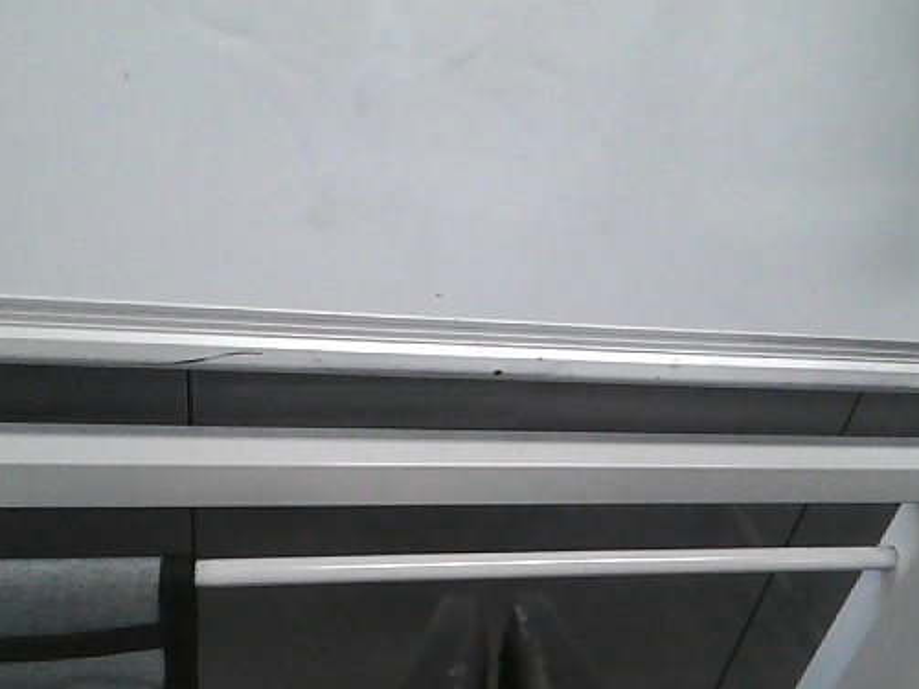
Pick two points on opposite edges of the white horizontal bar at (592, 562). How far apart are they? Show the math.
True span ≈ 28.9 cm
Edge pixels: (197, 573), (895, 555)
Apparent span = √((895 - 197)² + (573 - 555)²) = 698 px
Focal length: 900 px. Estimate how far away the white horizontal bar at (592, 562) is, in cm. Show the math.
Distance from the camera = focal length × true span / apparent span = 900 × 28.9 / 698 = 37.3 cm
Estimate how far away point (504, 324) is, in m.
0.284
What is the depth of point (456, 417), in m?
0.310
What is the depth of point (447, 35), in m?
0.228
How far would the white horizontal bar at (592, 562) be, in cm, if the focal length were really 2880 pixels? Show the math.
Distance from the camera = focal length × true span / apparent span = 2880 × 28.9 / 698 = 119.2 cm
